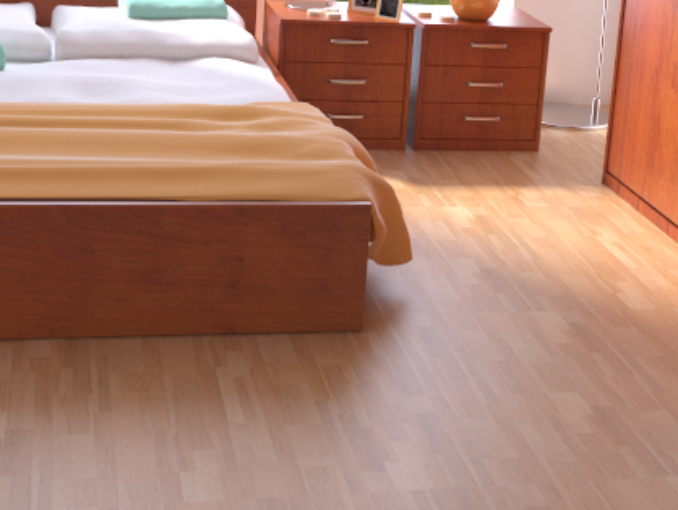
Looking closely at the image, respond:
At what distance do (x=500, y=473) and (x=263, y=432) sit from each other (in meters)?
0.45

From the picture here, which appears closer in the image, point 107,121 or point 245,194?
point 245,194

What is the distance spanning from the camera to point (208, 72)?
13.9 ft

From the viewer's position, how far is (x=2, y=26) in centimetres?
433

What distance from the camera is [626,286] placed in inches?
142

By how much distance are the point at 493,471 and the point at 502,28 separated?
2.30m

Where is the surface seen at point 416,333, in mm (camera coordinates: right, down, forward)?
(173, 174, 3243)

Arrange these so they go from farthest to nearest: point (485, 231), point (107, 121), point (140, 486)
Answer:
point (485, 231)
point (107, 121)
point (140, 486)

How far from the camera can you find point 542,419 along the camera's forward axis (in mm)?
2858

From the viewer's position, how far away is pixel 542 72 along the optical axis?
4726 mm

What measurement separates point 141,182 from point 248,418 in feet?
2.05

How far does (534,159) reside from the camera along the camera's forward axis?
4716mm

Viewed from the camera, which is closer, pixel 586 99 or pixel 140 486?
pixel 140 486

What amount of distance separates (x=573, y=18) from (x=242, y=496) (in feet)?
11.0

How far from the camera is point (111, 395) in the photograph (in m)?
2.87

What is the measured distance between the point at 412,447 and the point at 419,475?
0.36ft

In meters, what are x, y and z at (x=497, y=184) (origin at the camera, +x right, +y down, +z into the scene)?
(0.49, -0.22, 4.41)

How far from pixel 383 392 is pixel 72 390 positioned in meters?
0.61

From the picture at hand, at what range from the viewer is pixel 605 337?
10.8ft

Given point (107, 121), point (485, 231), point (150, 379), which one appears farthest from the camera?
point (485, 231)

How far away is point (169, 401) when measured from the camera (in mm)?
2853

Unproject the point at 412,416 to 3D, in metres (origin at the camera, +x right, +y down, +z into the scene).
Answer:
(0.15, 0.31, 2.84)

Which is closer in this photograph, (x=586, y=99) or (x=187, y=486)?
(x=187, y=486)
